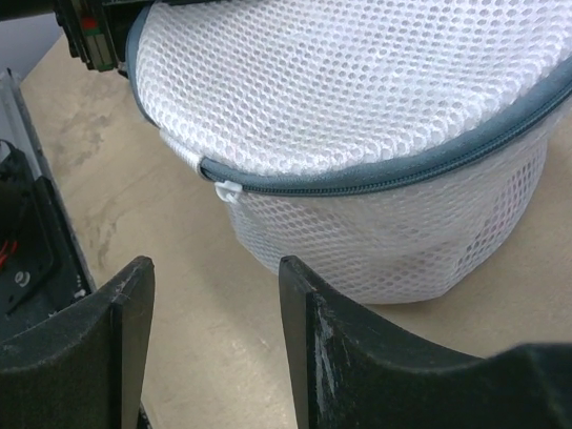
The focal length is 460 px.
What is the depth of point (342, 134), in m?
0.135
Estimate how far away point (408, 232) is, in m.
0.151
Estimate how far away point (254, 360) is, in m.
0.259
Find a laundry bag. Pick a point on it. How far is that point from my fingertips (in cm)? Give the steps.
Where the fingertips would meet: at (216, 264), depth ≈ 15.0 cm
Laundry bag: at (362, 95), depth ≈ 14.2 cm
Forward = object depth − fingertip depth = 14.2 − 15.0 = -0.8 cm
Right of the fingertips ≈ 4.6 cm
Down from the fingertips ≈ -5.3 cm
Straight-line distance = √(forward² + right² + down²) = √((-0.8)² + 4.6² + (-5.3)²) = 7.1 cm
